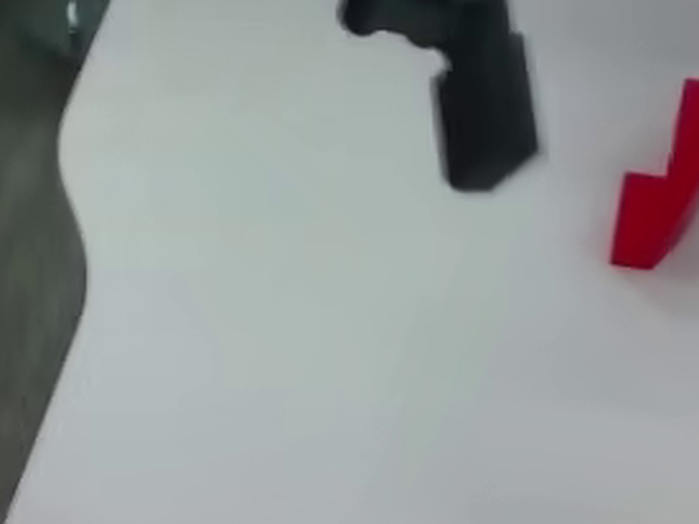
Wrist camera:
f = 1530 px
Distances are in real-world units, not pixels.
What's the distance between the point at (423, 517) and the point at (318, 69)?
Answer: 0.135 m.
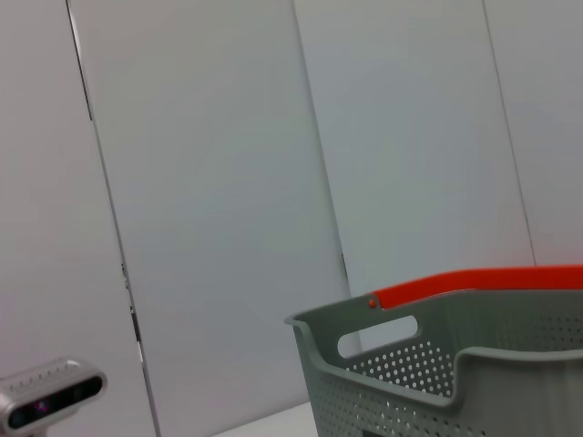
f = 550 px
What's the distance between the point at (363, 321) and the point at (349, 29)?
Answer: 0.461 m.
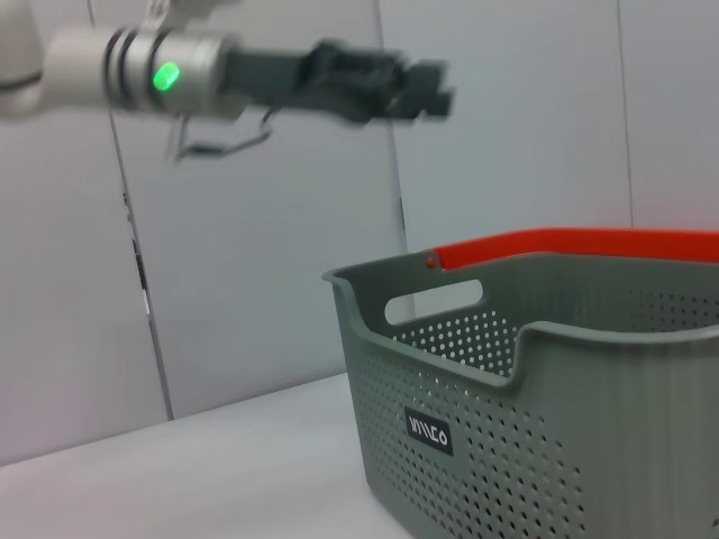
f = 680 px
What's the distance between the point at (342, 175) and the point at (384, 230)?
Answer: 0.102 m.
